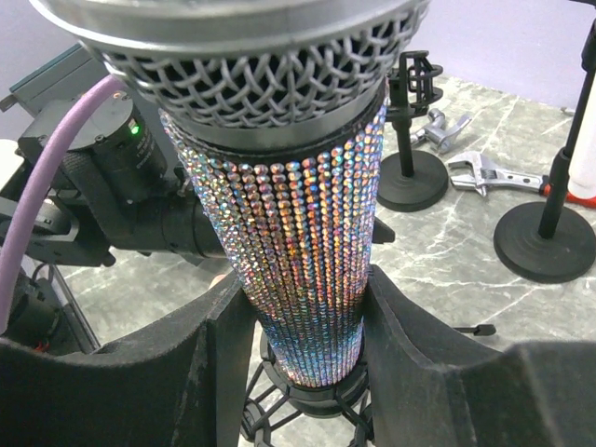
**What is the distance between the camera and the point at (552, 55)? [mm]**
About 541 mm.

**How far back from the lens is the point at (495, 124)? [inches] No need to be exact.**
About 24 in.

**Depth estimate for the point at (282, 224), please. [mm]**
About 80 mm.

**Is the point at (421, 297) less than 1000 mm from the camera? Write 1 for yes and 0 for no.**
1

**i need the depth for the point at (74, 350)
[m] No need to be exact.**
About 0.57 m.

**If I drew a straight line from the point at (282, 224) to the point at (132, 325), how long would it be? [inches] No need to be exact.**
About 22 in.

